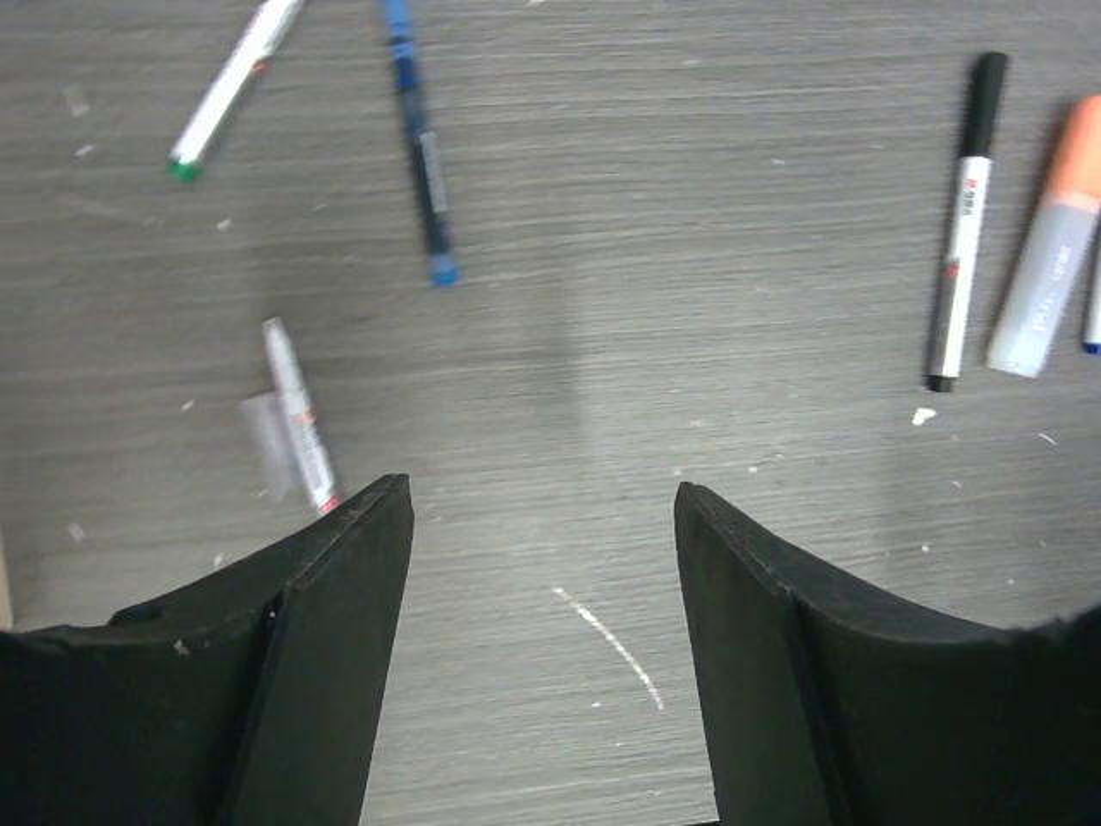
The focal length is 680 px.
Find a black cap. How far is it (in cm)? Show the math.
Pixel: (988, 73)
Edge pixels: (973, 156), (992, 52)
Size in the image = sqrt((992 - 973)^2 + (156 - 52)^2) = 106 px
Physical size ≈ 4.2 cm
Depth = focal length * physical size / size in the image = 680 * 4.2 / 106 = 26.9 cm
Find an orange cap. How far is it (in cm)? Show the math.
Pixel: (1076, 164)
Edge pixels: (1073, 110), (1073, 200)
Size in the image = 200 - 110 = 90 px
Physical size ≈ 3.8 cm
Depth = focal length * physical size / size in the image = 680 * 3.8 / 90 = 28.7 cm
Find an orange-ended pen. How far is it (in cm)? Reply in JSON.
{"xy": [1050, 265], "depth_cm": 28.3}
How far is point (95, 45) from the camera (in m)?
0.246
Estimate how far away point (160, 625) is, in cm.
6.7
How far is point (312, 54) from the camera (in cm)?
25.4
